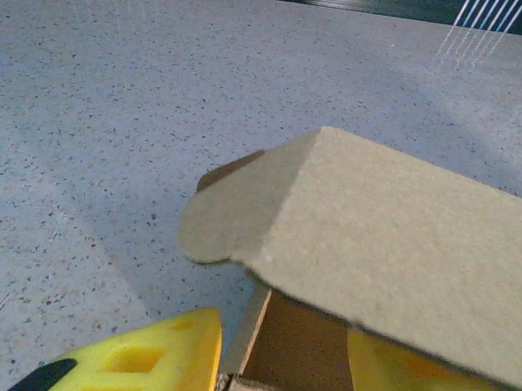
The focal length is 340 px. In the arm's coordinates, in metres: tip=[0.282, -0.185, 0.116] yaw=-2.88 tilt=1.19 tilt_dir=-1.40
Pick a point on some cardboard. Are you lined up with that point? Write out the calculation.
Cardboard: pixel (378, 210)
Where the gripper would land if it went straight down: (283, 327)
Offset right in the image ≈ 0.005 m
Offset up in the image ≈ 0.003 m
Image right, in the arm's axes = (cos(yaw), sin(yaw)) = (cos(-2.88), sin(-2.88)) = (-0.966, -0.259)
Image up, in the arm's axes = (-sin(yaw), cos(yaw)) = (0.259, -0.966)
Move = offset right * image right + offset up * image up = 0.005 * (-0.966, -0.259) + 0.003 * (0.259, -0.966) = (-0.004, -0.004) m
Target = tip + move = (0.282, -0.185) + (-0.004, -0.004) = (0.278, -0.189) m
Length of the move = sqrt((-0.004)^2 + (-0.004)^2) = 0.006 m
Lined up (within 0.02 m)? 0.006 < 0.02, so yes
